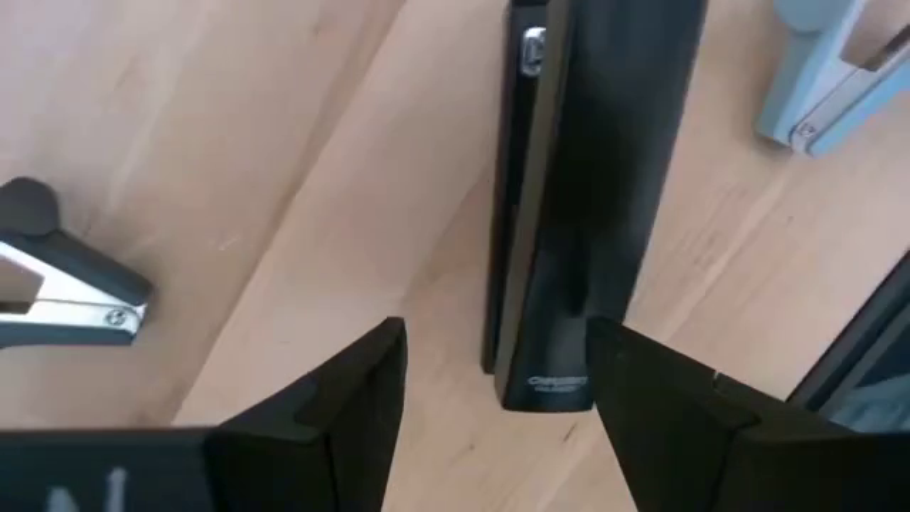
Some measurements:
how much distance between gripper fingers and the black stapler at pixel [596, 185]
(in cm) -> ~4 centimeters
